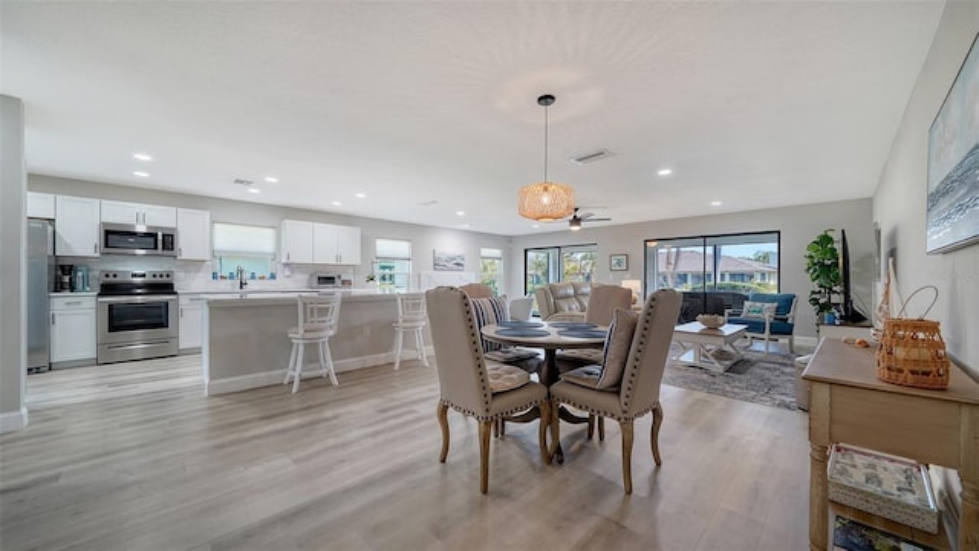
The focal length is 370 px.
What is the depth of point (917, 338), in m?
1.227
